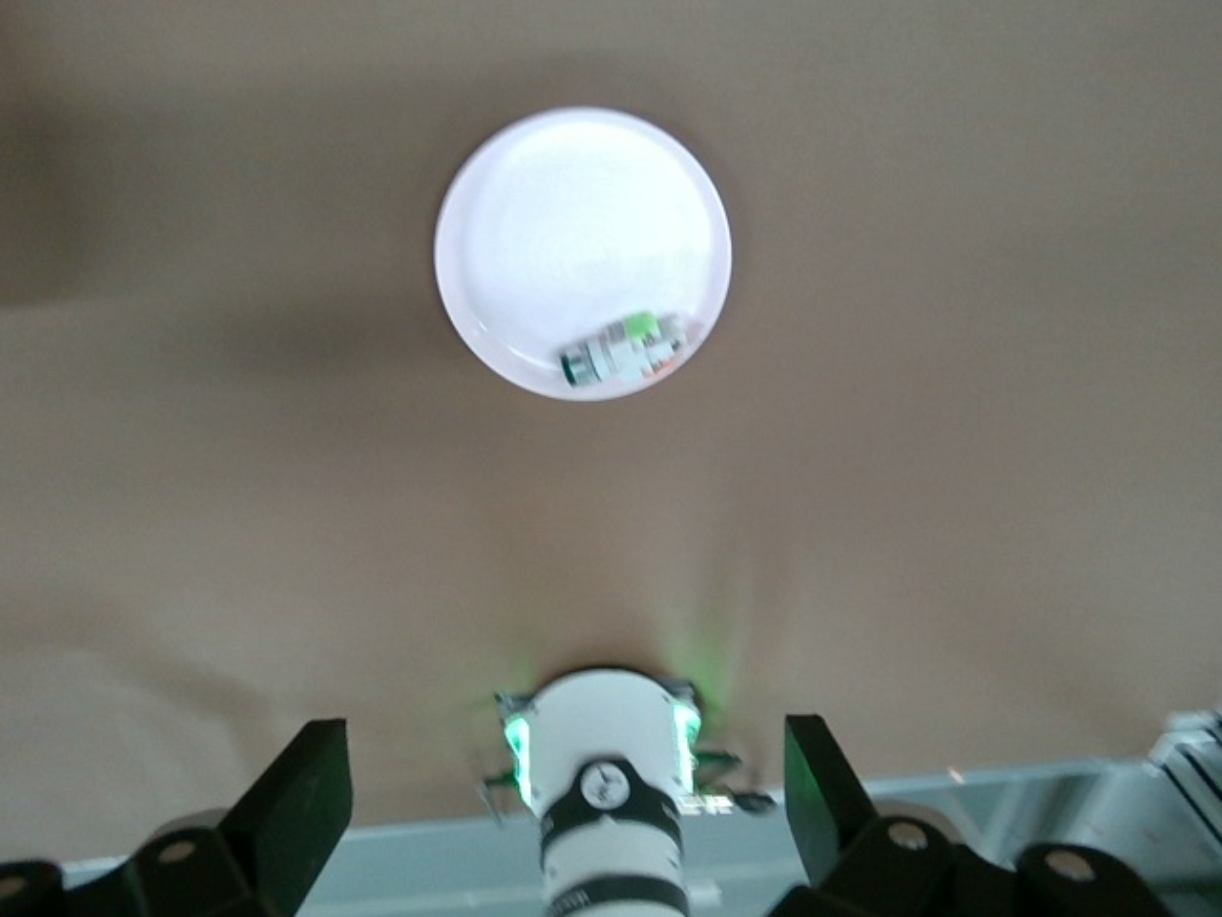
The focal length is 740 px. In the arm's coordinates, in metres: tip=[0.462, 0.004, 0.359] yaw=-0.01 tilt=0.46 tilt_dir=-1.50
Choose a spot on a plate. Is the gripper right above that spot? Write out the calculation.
Plate: at (583, 224)
Where the gripper would land: (565, 244)
Offset right in the picture ≈ 0.012 m
Offset up in the picture ≈ 0.012 m
Picture right, in the arm's axes = (cos(yaw), sin(yaw)) = (cos(-0.01), sin(-0.01)) = (1.000, -0.010)
Picture up, in the arm's axes = (-sin(yaw), cos(yaw)) = (0.010, 1.000)
Move = offset right · picture right + offset up · picture up = 0.012 · (1.000, -0.010) + 0.012 · (0.010, 1.000) = (0.012, 0.012) m
Goal = tip + move = (0.462, 0.004) + (0.012, 0.012) = (0.474, 0.016) m
Distance to move = √(0.012² + 0.012²) = 0.017 m
Lined up (within 0.02 m)? 0.017 < 0.02, so yes
